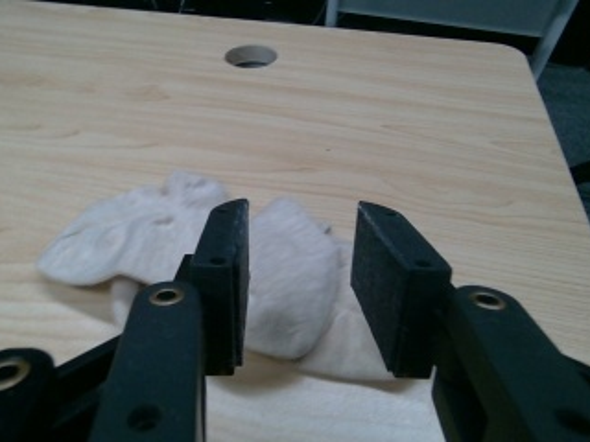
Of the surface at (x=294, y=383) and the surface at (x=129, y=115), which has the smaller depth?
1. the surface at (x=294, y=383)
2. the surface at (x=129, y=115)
1.

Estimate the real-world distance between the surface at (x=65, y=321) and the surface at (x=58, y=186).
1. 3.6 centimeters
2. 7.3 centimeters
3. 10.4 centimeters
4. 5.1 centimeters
3.

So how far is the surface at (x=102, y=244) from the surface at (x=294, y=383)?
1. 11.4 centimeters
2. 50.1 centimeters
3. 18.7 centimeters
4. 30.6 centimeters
1.

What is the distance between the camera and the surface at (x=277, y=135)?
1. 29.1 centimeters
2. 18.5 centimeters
1.

